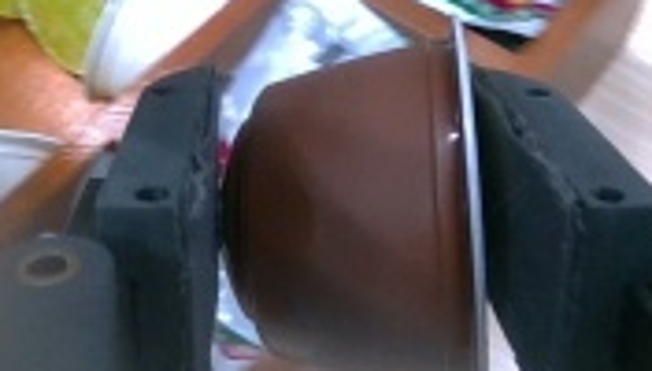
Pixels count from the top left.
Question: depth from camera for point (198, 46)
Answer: It's roughly 18.2 centimetres from the lens.

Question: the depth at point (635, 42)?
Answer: Looks like 24.1 centimetres.

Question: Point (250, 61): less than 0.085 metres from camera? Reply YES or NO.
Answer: NO

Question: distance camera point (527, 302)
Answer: Around 8.4 centimetres.

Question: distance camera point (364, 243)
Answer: It's roughly 8.9 centimetres from the lens.

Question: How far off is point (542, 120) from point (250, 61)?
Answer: I'd say 11.6 centimetres.

